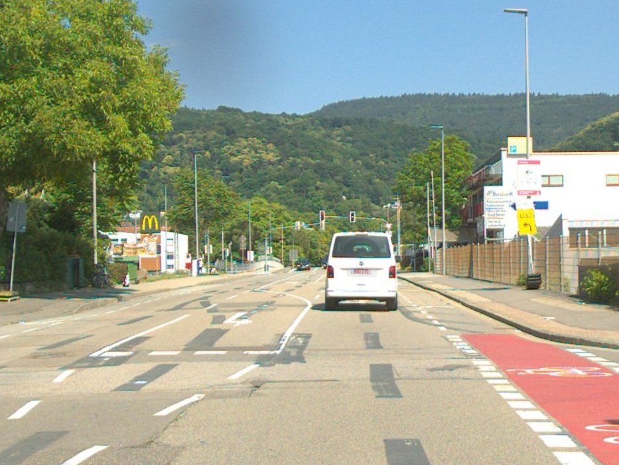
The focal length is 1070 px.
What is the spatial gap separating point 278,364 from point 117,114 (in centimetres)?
2452

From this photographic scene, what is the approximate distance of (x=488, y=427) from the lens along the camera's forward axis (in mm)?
8963

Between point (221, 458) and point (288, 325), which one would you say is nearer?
point (221, 458)

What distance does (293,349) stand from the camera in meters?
17.4

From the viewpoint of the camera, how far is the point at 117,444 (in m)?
8.74

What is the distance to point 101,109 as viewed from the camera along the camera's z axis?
117 ft

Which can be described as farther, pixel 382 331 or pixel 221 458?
pixel 382 331

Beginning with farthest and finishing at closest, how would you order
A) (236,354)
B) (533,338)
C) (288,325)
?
(288,325)
(533,338)
(236,354)

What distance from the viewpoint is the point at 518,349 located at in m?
16.6

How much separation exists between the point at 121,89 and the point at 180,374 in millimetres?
27325

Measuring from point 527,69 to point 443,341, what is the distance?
66.9 feet

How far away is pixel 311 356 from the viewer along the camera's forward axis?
1610cm

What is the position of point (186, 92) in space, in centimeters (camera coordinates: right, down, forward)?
(-488, -530, 4334)

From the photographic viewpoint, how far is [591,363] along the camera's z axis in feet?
46.9

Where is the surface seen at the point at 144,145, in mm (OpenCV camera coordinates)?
(-5618, -2860, 37473)

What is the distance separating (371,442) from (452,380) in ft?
14.0

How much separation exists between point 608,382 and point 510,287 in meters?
25.2

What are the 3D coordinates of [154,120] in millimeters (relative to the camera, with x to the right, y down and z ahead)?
(-5638, -3892, 39870)

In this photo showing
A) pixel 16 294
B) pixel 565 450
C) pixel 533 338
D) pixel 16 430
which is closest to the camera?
pixel 565 450

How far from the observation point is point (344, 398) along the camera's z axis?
10947mm

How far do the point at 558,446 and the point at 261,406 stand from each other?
137 inches

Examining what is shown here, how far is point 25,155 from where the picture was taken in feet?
113

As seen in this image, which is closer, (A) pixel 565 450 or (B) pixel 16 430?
(A) pixel 565 450
